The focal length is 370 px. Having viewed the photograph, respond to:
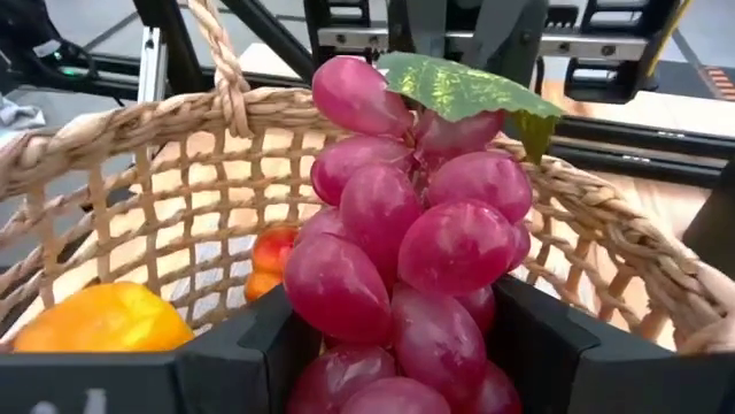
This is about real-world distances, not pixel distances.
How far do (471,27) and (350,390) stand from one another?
18.1 cm

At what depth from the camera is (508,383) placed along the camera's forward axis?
0.257ft

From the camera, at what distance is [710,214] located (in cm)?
33.3

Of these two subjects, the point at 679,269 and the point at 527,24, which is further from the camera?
the point at 527,24

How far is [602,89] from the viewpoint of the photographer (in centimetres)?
22.1

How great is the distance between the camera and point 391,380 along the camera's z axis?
69 mm

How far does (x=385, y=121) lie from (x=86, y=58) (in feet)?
1.970

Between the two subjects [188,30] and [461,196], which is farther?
[188,30]

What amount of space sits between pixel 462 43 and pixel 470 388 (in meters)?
0.166

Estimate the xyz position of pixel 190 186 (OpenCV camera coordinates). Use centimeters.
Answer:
(-10.9, -1.5, 22.9)

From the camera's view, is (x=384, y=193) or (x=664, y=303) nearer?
(x=384, y=193)

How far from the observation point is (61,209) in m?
0.173

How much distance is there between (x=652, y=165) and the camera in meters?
0.412

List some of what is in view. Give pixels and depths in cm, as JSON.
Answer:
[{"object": "green leaf", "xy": [459, 85], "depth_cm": 8.9}]

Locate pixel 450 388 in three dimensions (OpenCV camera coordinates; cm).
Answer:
(1.7, 3.4, 7.1)

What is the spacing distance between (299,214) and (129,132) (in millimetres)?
123

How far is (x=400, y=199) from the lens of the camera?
7.7 cm

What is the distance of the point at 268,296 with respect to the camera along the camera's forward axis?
80 millimetres
